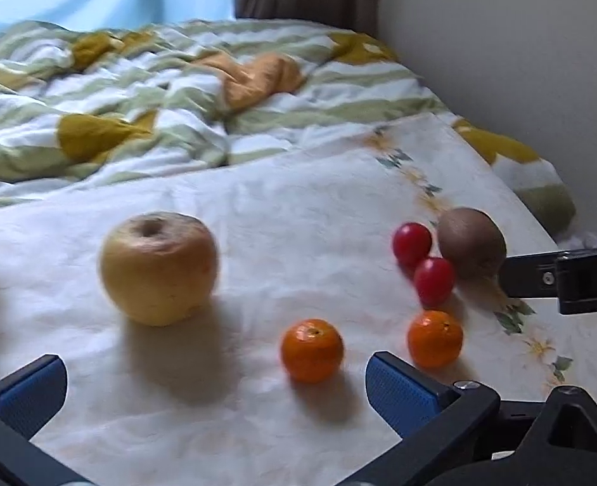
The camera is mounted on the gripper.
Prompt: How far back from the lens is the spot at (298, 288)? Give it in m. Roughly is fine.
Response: Depth: 0.31 metres.

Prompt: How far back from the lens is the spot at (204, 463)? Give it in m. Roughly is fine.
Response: Depth: 0.22 metres.

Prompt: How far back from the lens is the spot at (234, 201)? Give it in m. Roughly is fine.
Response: Depth: 0.37 metres.

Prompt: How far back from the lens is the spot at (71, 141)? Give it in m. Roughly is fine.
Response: Depth: 0.66 metres.

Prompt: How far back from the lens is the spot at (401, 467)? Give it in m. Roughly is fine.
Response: Depth: 0.07 metres.

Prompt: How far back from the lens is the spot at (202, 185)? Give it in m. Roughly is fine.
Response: Depth: 0.38 metres.

